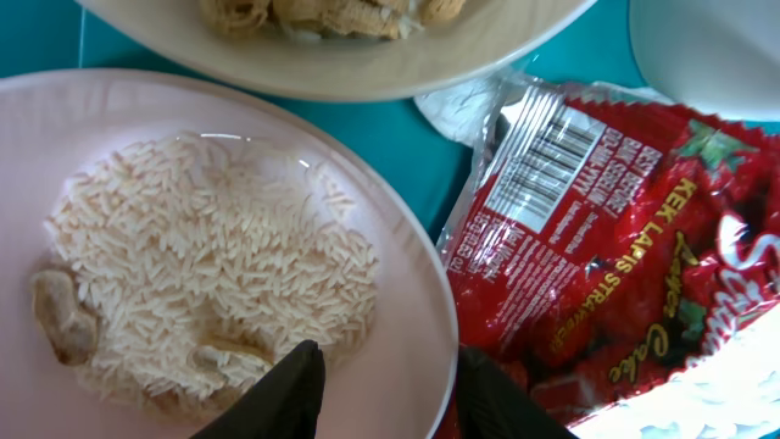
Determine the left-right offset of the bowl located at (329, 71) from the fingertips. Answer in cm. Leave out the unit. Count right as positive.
-1.0
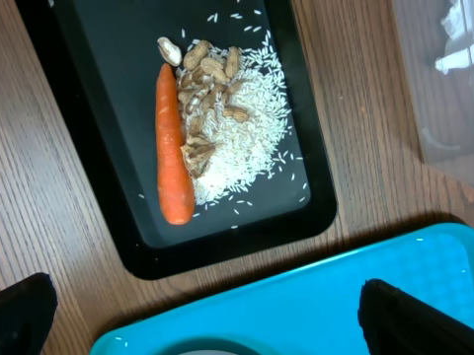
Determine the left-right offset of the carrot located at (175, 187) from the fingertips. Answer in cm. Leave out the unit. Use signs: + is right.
-2.8
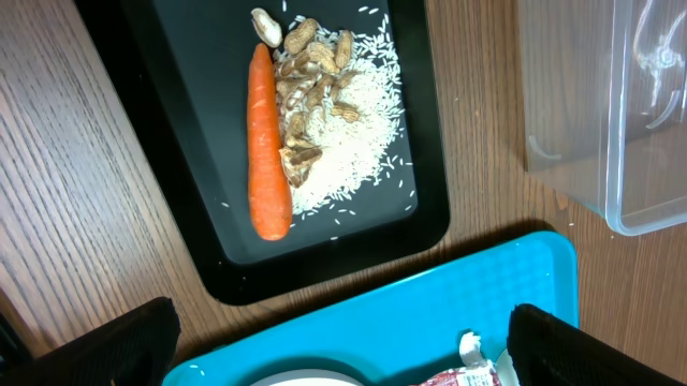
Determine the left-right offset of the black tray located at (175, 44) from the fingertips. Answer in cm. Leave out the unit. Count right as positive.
-11.0
